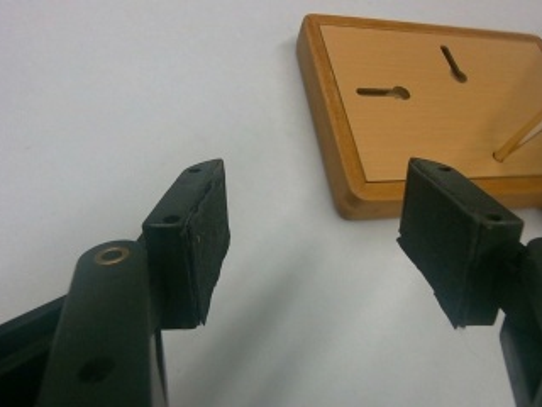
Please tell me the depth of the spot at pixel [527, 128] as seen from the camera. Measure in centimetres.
17.4 centimetres

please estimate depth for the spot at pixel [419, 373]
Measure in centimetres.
14.2 centimetres

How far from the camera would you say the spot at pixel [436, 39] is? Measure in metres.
0.218 metres

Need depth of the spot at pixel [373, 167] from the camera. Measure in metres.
0.165 metres

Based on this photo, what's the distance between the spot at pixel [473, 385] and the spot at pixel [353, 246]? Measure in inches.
2.9 inches

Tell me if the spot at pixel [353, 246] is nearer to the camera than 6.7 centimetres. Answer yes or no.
No

